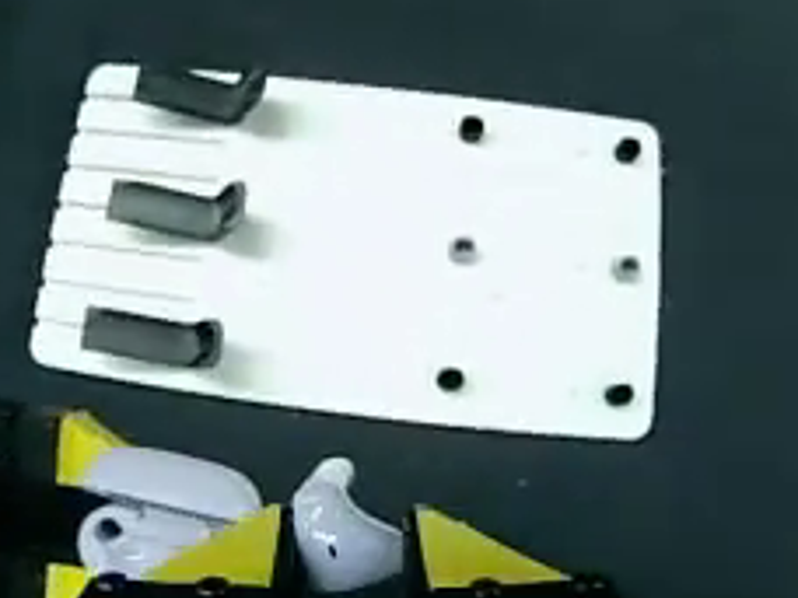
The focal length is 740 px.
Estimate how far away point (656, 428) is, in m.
0.33
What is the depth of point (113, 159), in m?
0.36
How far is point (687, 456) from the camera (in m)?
0.32
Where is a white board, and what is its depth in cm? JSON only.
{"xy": [418, 274], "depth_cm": 34.1}
